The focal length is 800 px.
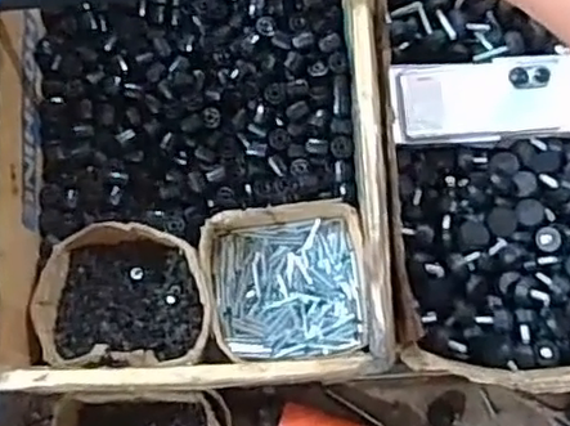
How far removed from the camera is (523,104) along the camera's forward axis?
0.815 m

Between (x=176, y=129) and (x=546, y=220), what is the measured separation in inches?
15.18

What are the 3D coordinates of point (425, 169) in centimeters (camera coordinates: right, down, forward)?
(14.1, -4.4, 81.1)

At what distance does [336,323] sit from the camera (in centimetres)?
79.4

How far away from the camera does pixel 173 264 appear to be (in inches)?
31.97

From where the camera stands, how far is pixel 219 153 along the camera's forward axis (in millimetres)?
852

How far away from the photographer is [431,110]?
2.667ft

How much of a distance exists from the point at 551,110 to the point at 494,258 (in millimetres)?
165

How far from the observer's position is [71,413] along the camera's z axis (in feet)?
2.661

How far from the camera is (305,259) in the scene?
0.823 metres

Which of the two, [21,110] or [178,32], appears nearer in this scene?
[21,110]

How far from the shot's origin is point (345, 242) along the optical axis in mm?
823

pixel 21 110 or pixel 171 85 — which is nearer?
pixel 21 110

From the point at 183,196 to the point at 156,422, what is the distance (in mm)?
234

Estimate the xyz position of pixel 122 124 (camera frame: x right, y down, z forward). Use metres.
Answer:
(-0.171, -0.094, 0.847)

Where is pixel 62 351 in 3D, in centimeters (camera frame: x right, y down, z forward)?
(-21.6, 13.5, 78.2)

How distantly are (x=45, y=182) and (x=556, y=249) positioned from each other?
50.7 cm

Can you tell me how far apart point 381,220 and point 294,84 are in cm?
21.3

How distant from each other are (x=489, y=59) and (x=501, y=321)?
26.9 centimetres

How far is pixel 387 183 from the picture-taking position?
730mm
